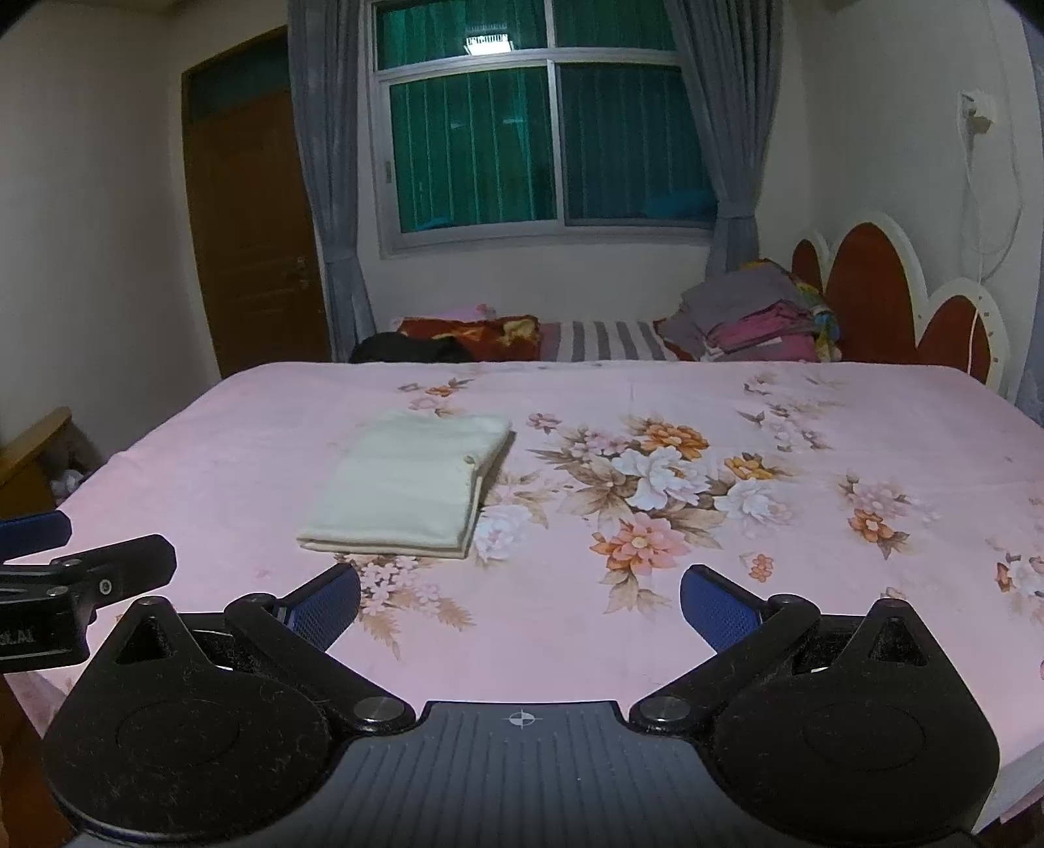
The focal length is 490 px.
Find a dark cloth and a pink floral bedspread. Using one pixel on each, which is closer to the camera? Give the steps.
Dark cloth: pixel (385, 346), depth ~ 154.0 cm
Pink floral bedspread: pixel (846, 487), depth ~ 52.3 cm
Comparison: 52.3 < 154.0
Answer: pink floral bedspread
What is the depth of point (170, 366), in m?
2.214
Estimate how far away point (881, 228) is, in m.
1.181
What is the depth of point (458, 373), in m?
0.927
